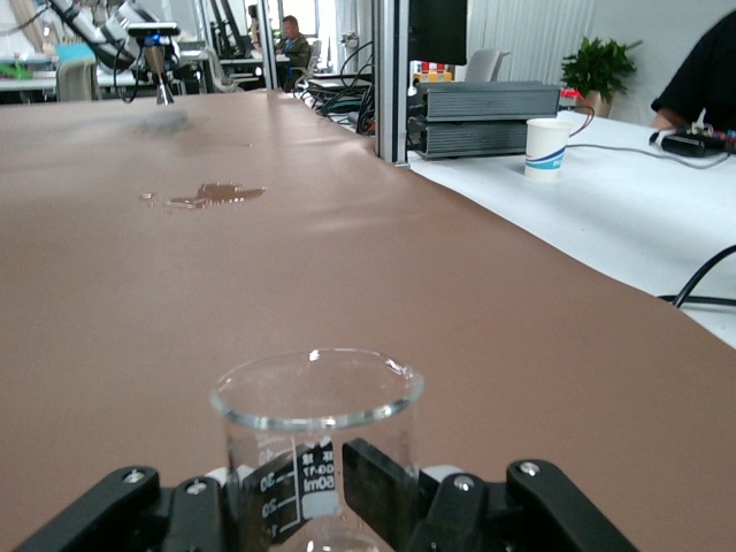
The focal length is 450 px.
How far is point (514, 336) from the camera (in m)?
0.335
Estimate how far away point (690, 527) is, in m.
0.205
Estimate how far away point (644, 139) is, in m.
0.954
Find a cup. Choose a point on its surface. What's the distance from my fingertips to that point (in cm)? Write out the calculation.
Where the fingertips would meet: at (341, 439), depth ≈ 16.4 cm
Cup: at (547, 135), depth ≈ 67.0 cm
Forward = object depth − fingertip depth = 67.0 − 16.4 = 50.6 cm
Right of the fingertips ≈ 27.9 cm
Down from the fingertips ≈ -27.6 cm
Distance = √(forward² + right² + down²) = √(50.6² + 27.9² + (-27.6)²) = 64.0 cm
